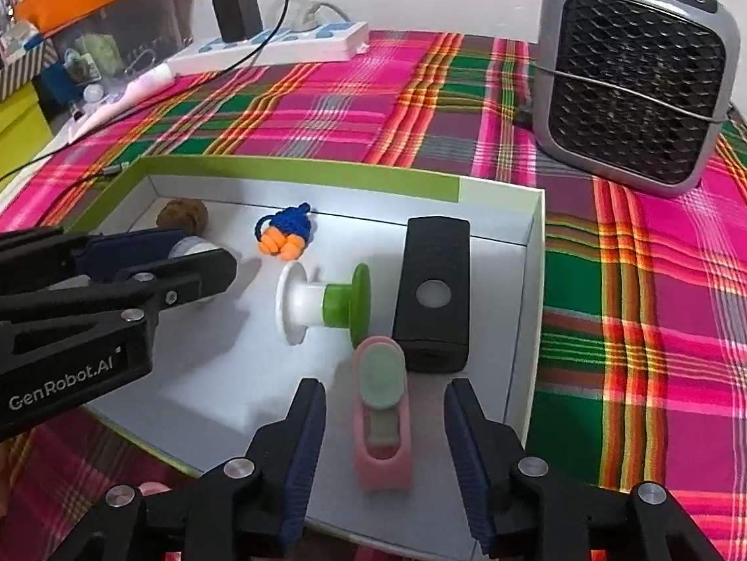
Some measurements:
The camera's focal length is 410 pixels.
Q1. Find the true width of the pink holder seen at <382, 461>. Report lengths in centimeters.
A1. 1.7 cm

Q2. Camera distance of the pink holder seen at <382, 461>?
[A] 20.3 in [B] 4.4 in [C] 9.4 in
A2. [B] 4.4 in

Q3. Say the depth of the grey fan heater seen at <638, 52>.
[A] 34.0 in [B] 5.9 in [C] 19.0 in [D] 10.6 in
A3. [B] 5.9 in

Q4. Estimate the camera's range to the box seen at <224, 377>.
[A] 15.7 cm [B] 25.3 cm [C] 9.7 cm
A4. [A] 15.7 cm

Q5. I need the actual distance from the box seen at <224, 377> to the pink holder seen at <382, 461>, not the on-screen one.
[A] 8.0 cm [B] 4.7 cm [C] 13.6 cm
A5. [A] 8.0 cm

